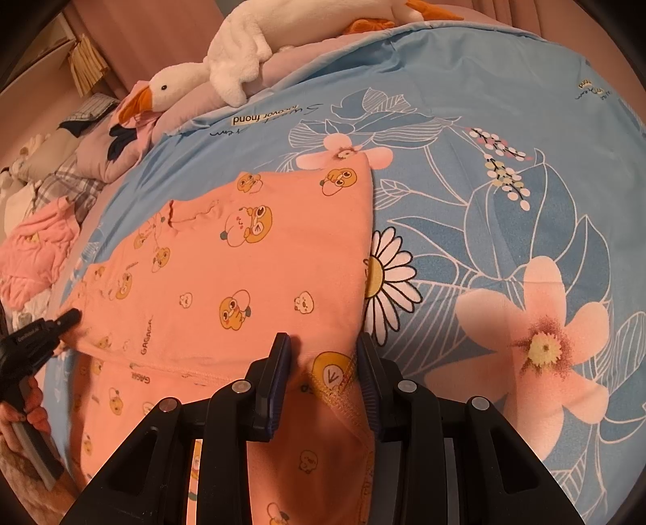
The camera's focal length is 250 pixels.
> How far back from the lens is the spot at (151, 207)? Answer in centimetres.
I'd say 28.8 centimeters.
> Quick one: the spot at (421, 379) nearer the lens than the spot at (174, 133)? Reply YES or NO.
YES
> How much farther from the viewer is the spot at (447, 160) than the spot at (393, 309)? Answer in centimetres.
About 3.6 centimeters.
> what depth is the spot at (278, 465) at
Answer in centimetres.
It's roughly 9.0 centimeters from the lens.
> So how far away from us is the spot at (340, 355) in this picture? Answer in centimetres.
Depth: 10.9 centimeters.
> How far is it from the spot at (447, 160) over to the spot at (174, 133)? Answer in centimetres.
I get 58.7 centimeters.
